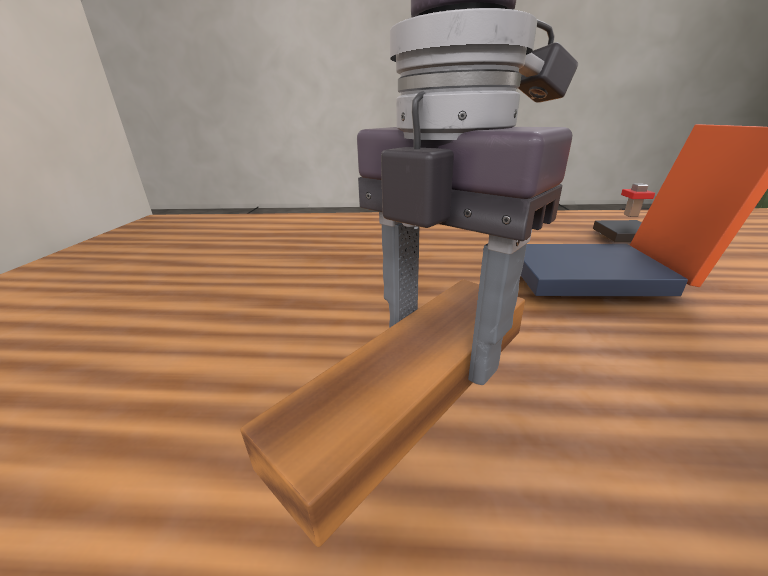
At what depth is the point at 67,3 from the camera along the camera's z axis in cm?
104.8

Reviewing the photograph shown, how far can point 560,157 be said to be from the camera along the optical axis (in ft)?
0.540

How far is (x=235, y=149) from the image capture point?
4.144 metres

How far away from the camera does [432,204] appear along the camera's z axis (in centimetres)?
16.5

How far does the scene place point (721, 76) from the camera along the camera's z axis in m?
3.573

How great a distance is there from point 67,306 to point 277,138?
400.3 centimetres

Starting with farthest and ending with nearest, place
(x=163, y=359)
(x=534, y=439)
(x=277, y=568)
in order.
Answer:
(x=163, y=359) > (x=534, y=439) > (x=277, y=568)

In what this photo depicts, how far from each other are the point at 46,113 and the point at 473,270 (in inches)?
50.65

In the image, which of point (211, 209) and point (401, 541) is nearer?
point (401, 541)

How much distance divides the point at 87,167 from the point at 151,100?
3.759 metres

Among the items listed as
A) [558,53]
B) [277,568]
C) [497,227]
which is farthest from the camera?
[277,568]

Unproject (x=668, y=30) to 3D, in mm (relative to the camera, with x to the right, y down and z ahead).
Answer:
(2860, -2588, 3422)

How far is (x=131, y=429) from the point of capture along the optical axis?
1.121 ft

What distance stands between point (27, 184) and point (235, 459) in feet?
3.749

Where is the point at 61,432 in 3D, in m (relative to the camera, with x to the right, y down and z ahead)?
(-0.322, 0.144, 0.340)

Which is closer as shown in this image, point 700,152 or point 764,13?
point 700,152

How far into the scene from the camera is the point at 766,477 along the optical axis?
28.2 cm

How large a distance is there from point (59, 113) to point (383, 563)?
1.444 metres

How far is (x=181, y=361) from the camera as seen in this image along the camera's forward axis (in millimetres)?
436

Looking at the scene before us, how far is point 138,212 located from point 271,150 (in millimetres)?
3142

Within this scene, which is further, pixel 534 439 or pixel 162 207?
pixel 162 207

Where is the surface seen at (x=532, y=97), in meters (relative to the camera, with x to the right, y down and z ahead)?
(0.098, -0.126, 0.225)

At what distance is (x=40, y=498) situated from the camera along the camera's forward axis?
0.922ft
